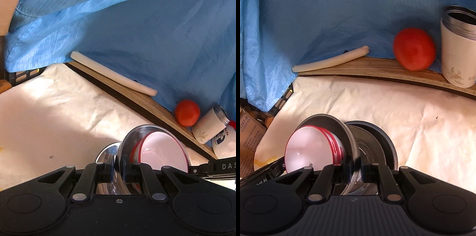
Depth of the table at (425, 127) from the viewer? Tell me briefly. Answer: Approximately 215 mm.
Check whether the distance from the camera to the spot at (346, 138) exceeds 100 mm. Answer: Yes
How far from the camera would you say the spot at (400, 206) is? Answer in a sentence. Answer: It's roughly 47 mm from the lens.
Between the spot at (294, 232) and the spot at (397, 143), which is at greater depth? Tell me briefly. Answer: Farther: the spot at (397, 143)
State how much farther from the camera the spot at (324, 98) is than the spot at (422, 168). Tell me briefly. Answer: by 167 mm
